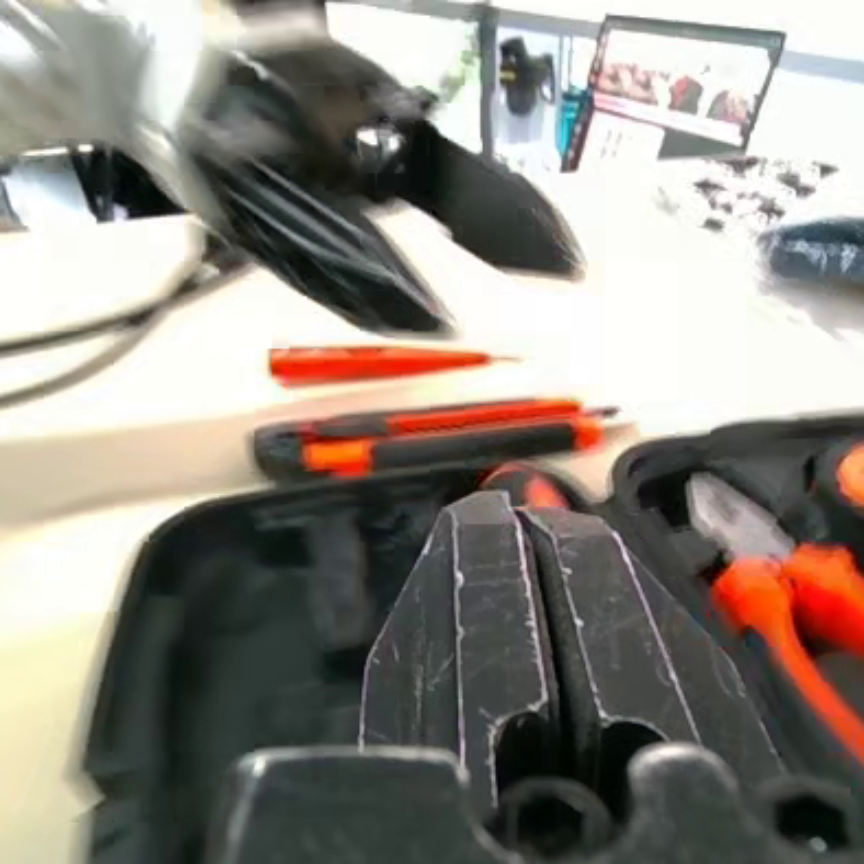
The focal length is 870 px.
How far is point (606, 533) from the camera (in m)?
0.082
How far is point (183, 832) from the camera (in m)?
0.195
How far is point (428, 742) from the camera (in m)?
0.061
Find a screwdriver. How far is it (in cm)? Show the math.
Location: (301, 365)
Edge pixels: (270, 366), (468, 366)
Apparent size = 468 - 270 = 198 px
Physical size ≈ 9.5 cm
Depth = focal length · physical size / apparent size = 870 · 9.5 / 198 = 41.7 cm
